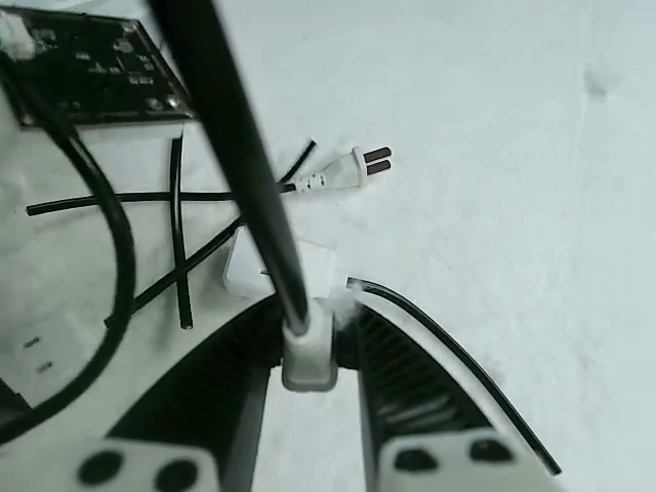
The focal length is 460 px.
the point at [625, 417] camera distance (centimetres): 21.9
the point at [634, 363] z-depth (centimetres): 22.9
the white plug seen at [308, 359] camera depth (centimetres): 11.7
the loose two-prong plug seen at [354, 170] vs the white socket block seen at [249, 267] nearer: white socket block
